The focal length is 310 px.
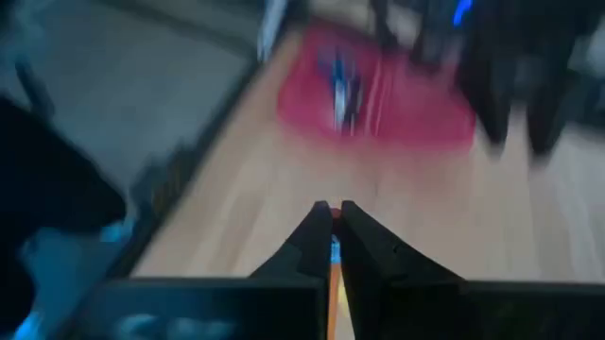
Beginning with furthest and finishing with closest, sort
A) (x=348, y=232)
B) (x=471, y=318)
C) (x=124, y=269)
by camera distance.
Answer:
(x=124, y=269) > (x=348, y=232) > (x=471, y=318)

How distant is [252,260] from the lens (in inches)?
13.57

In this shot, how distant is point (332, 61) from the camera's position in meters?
0.541

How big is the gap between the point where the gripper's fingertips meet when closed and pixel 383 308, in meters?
0.052

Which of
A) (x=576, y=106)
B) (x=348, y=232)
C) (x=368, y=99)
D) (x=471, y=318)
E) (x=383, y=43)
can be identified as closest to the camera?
(x=471, y=318)

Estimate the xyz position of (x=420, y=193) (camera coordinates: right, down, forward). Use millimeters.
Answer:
(169, 34, 436)

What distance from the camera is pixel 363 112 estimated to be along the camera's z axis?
19.48 inches

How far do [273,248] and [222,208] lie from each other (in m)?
0.079

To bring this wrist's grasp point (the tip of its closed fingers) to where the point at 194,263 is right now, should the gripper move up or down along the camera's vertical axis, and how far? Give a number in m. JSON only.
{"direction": "down", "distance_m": 0.083}

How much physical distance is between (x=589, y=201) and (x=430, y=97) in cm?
29.5

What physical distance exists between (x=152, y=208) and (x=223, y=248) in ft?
0.287

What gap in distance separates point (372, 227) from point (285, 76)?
1.533 feet

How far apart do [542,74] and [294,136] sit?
29.7cm

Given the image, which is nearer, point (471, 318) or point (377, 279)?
point (471, 318)

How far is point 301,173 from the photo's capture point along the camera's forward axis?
16.56 inches

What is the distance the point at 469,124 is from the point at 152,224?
513mm

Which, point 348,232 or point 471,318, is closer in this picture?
point 471,318

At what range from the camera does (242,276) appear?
12.93 inches

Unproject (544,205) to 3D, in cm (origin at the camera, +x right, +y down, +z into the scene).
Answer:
(37.1, 5.6, 46.2)

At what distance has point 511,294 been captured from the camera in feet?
0.111

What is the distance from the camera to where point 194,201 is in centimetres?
37.1

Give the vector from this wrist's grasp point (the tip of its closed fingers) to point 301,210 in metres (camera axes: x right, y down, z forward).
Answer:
(-0.011, 0.034, 0.281)

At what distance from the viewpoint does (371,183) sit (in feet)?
1.413

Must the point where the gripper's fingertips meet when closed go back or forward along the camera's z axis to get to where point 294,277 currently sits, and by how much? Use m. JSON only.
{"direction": "back", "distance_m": 0.050}

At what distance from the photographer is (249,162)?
16.35 inches

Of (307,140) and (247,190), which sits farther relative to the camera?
(307,140)

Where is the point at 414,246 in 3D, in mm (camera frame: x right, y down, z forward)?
(144, 100, 390)
